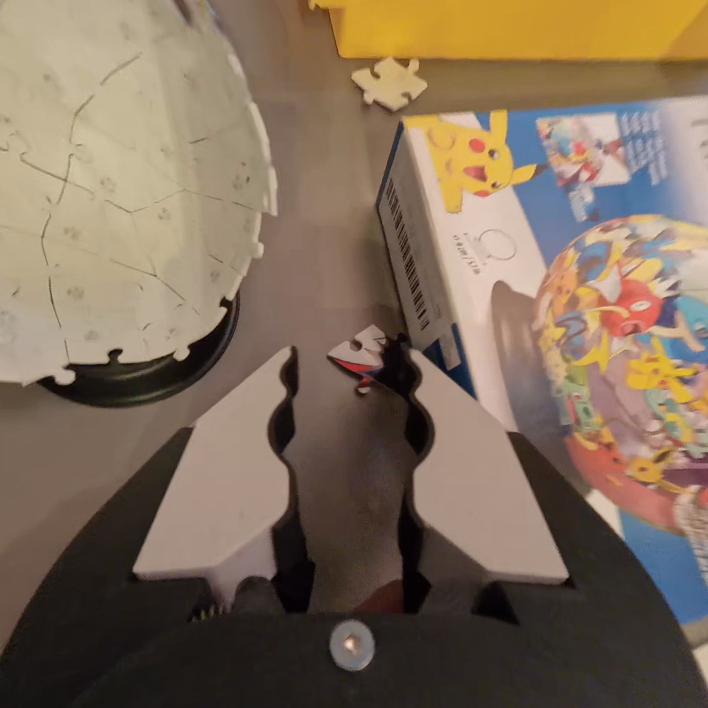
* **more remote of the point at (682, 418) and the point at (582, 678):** the point at (682, 418)
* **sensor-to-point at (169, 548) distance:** 62 millimetres
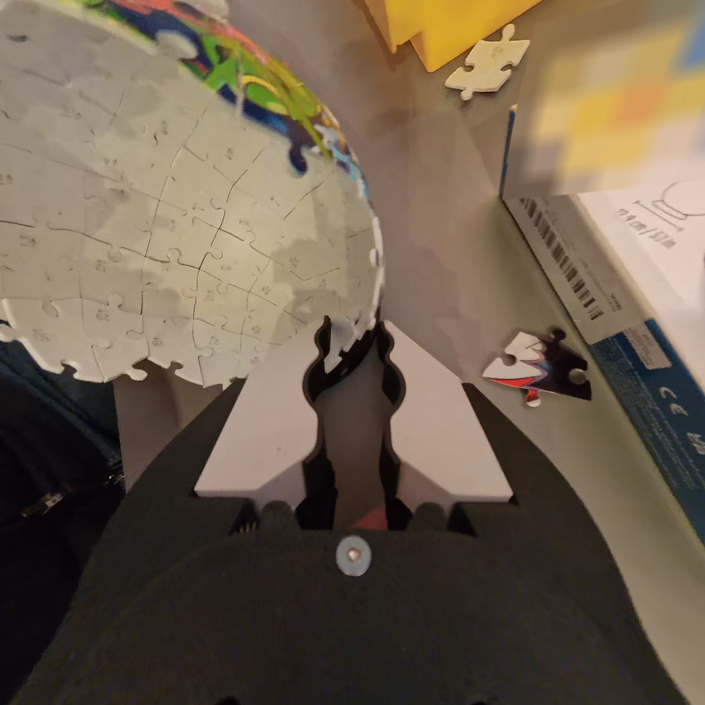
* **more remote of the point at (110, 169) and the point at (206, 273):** the point at (206, 273)
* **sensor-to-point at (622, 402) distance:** 114 millimetres
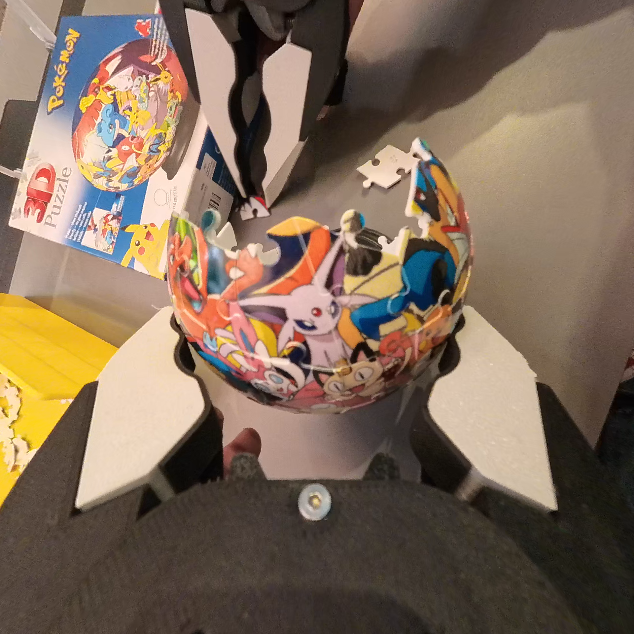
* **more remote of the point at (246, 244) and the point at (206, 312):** the point at (246, 244)
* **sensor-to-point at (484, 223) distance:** 169 millimetres
